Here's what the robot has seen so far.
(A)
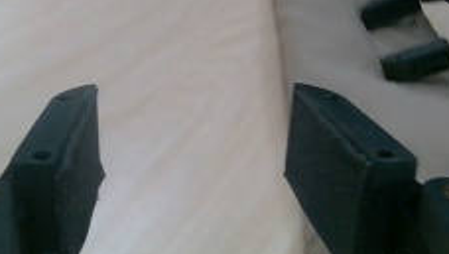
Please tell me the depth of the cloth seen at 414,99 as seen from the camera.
290mm
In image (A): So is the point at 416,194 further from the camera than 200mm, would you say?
nope
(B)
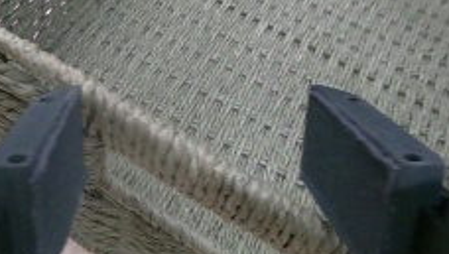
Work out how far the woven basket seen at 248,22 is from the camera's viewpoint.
311mm
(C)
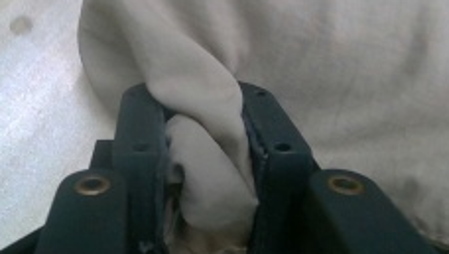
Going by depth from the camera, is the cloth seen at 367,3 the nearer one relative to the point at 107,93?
nope
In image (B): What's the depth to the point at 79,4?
262mm
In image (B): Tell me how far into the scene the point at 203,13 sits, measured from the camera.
303mm
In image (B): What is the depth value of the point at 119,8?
281mm
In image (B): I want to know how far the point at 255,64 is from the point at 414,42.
140mm
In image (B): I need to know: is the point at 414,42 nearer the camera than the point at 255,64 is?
nope
